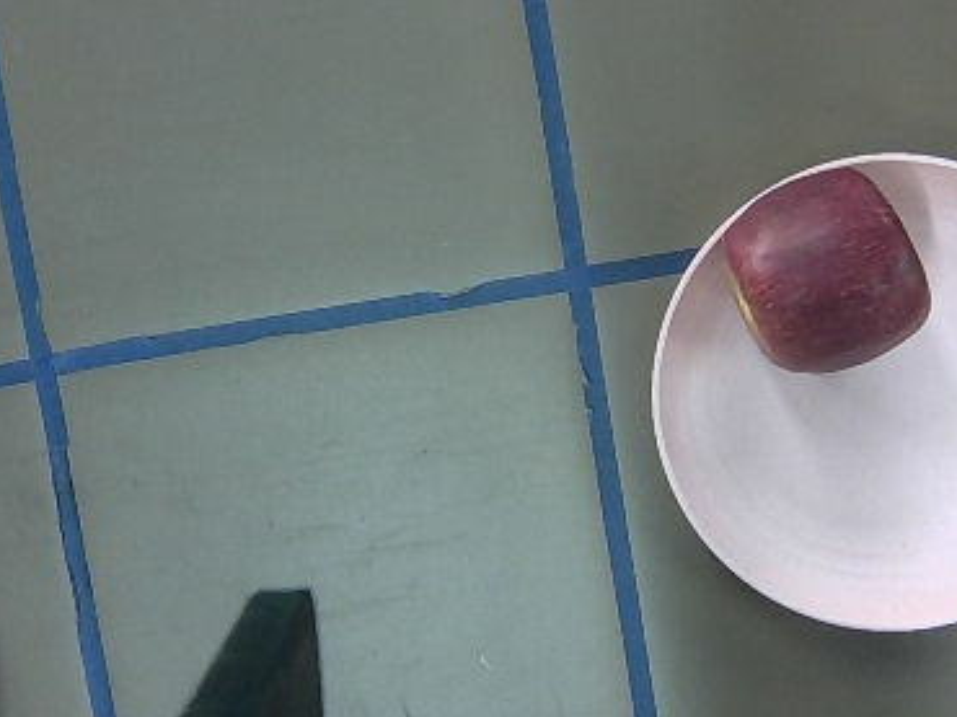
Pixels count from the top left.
Question: Width across the apple, please.
Answer: 6.7 centimeters, roughly.

Question: What depth does the camera see the bowl at?
Answer: Approximately 51.9 centimeters.

